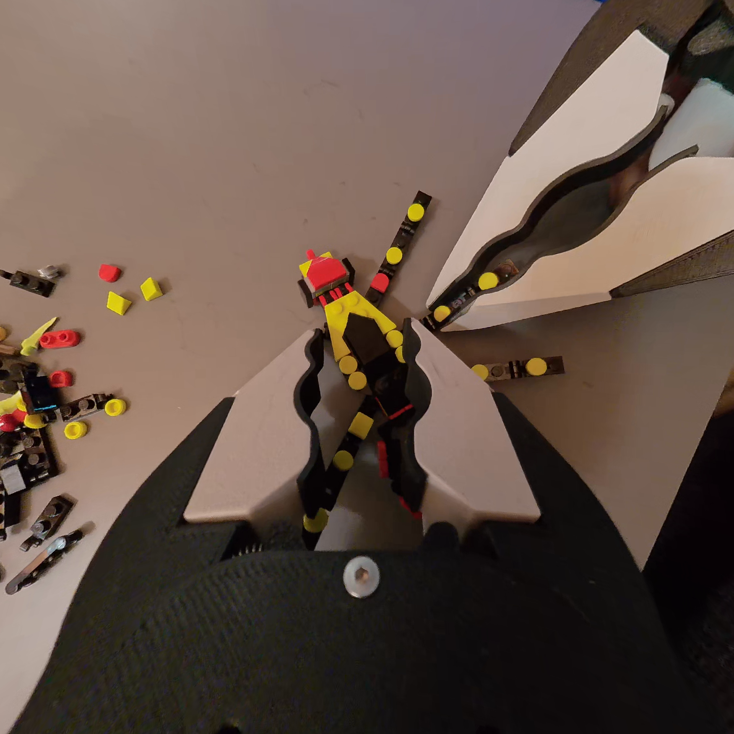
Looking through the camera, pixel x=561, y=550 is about 5.8 cm away.
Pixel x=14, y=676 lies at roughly 13.0 cm from the camera.
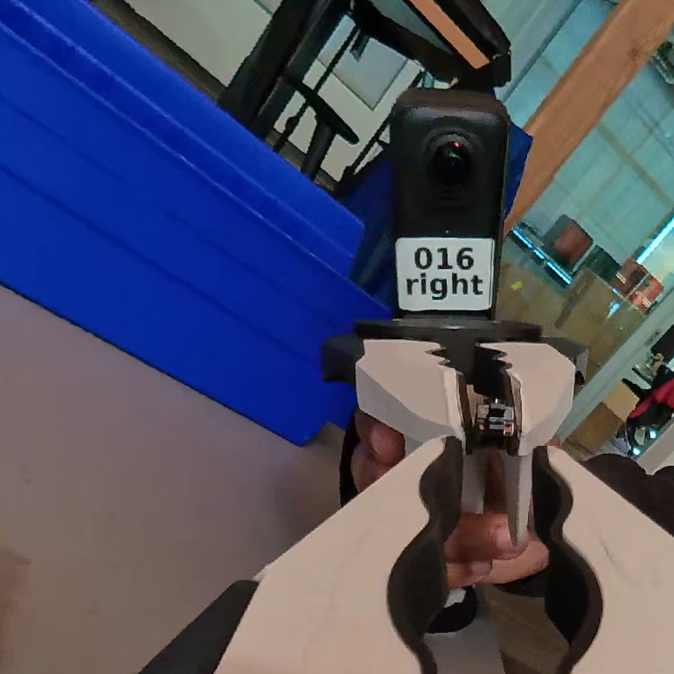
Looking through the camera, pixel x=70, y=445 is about 31.3 cm away.
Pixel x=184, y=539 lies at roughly 29.8 cm from the camera.
